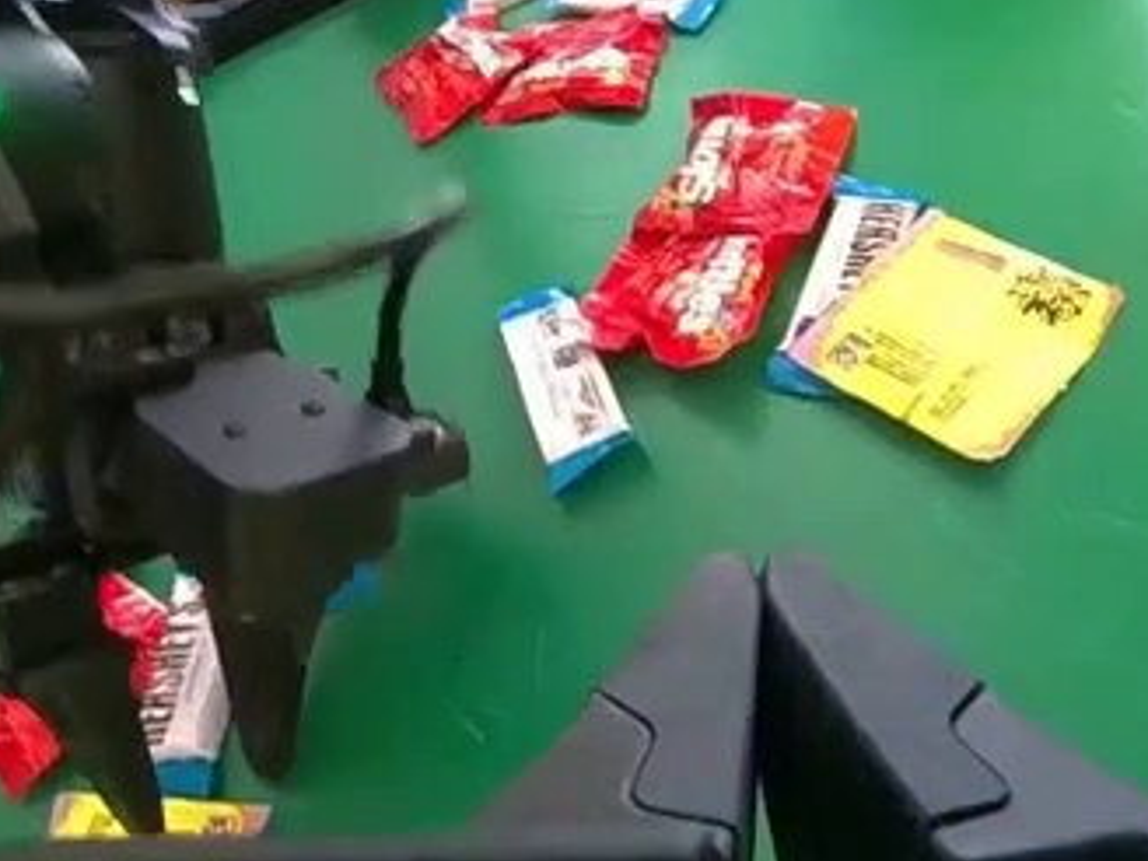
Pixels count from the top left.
Query: Tell me how wide the yellow packet at pixel x=964, y=334 is. (Unit: centimetres)
Result: About 7.2 centimetres.
Query: what depth is the yellow packet at pixel x=964, y=334 at
(Unit: centimetres)
Result: About 35.1 centimetres.
